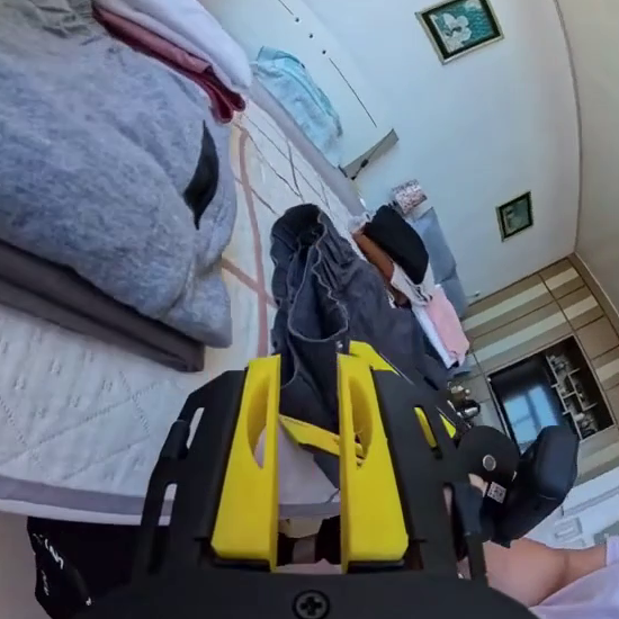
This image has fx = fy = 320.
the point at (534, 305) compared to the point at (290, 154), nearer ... the point at (290, 154)
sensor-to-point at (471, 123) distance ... 2.36 m
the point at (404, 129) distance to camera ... 2.39 m
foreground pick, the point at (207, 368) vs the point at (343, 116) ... the point at (207, 368)
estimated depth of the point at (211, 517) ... 0.06 m
